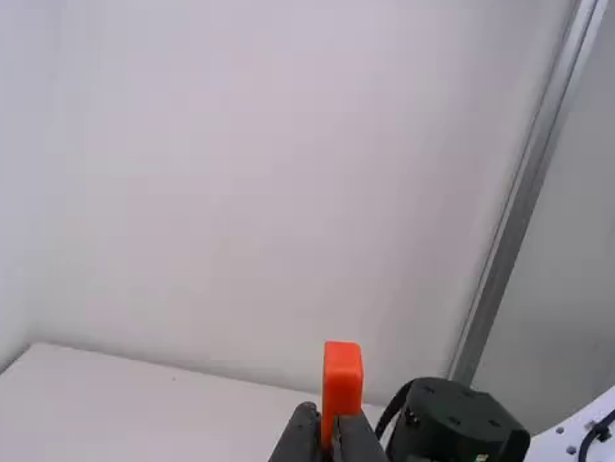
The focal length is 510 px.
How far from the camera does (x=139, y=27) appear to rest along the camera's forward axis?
79.6 centimetres

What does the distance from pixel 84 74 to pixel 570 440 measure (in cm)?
81.8

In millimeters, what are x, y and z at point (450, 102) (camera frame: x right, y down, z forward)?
(239, -214, 836)

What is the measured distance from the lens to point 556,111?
0.81 m

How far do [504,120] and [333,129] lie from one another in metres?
0.29

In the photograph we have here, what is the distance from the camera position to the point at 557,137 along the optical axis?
2.683ft

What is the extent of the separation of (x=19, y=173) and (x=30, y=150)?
43 millimetres

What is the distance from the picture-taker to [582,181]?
855 mm

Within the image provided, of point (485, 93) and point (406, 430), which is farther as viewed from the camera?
point (485, 93)

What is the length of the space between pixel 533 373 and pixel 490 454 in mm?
803

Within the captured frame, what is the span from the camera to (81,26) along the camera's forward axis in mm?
794

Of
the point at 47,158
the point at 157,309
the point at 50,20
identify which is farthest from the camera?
the point at 157,309

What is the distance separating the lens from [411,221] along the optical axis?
0.89 m

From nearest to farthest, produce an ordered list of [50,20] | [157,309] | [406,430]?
[406,430] < [50,20] < [157,309]

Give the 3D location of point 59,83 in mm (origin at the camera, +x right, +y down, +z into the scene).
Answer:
(-394, -235, 815)

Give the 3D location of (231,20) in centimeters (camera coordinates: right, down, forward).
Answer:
(-11.8, -32.9, 79.5)

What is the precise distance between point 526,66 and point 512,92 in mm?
46

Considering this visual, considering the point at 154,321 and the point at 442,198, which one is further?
the point at 154,321

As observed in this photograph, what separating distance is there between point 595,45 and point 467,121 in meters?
0.23

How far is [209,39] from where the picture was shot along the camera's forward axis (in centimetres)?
80.2

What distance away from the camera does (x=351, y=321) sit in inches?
37.17

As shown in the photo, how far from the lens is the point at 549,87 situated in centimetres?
80.1

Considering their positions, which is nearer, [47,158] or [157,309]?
[47,158]
